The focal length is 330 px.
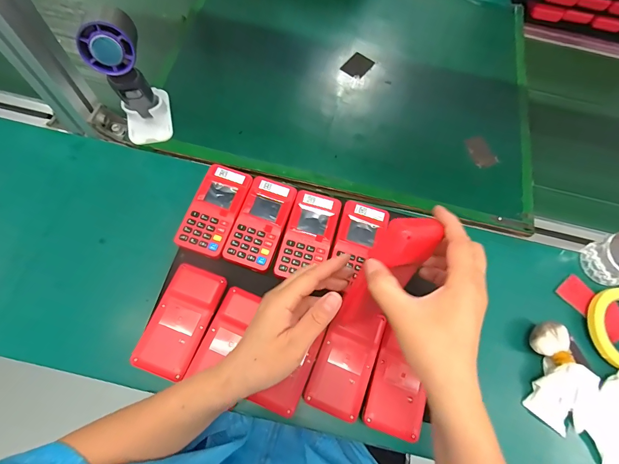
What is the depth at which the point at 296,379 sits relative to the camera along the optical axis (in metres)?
0.363

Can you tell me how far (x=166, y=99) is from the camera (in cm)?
50.4

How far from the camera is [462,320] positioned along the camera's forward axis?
24.5cm

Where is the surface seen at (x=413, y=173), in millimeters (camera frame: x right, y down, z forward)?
(152, -85, 485)

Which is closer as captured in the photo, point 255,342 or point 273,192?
point 255,342

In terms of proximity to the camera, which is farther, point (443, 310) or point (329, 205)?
point (329, 205)

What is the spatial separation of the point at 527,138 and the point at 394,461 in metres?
0.539

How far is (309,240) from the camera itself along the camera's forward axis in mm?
422

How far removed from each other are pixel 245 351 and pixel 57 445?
187 millimetres

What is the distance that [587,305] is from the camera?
441mm

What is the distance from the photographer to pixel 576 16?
0.665 m

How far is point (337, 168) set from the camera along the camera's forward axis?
1.590ft

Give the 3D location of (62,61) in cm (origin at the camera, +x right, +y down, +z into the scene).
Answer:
(-31.2, -21.5, 41.8)

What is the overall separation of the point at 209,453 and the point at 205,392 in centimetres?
7.9

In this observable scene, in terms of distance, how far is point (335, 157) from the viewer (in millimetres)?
491

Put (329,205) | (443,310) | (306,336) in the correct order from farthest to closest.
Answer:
1. (329,205)
2. (306,336)
3. (443,310)

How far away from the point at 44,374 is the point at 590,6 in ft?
5.554

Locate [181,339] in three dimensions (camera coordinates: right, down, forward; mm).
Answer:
(-140, 119, 364)

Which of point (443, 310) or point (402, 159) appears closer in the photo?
point (443, 310)

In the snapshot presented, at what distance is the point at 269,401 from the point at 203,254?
0.185 metres

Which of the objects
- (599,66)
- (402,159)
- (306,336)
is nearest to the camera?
(306,336)

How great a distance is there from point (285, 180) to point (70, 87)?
0.309 m

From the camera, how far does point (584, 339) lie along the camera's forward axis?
1.422 ft
